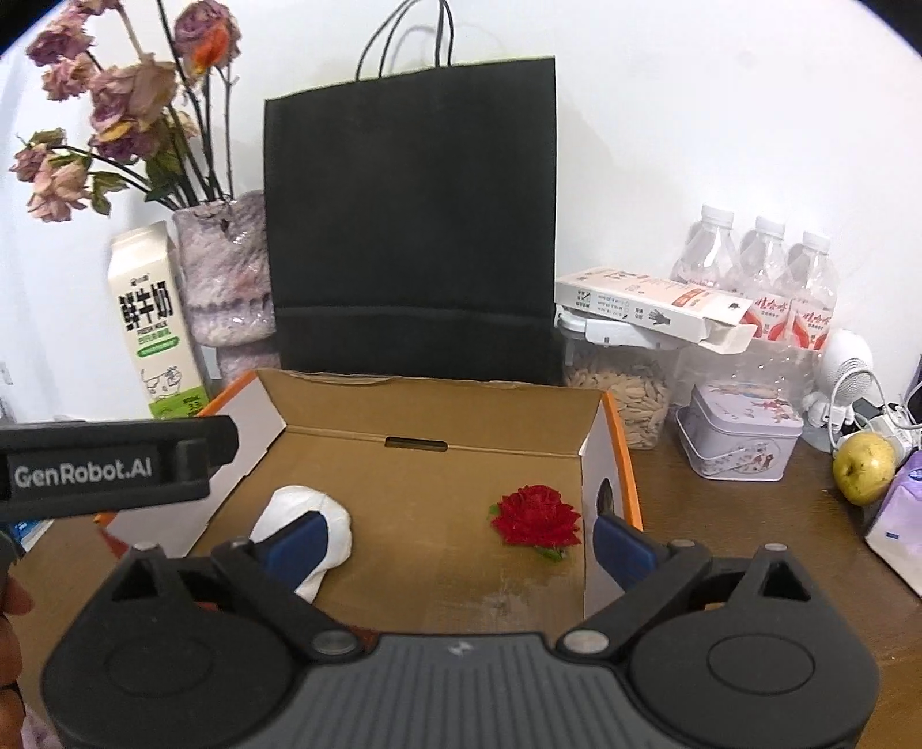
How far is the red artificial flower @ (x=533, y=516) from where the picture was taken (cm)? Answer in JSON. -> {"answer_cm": 26.9}
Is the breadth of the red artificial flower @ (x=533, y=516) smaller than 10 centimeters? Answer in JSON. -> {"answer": true}
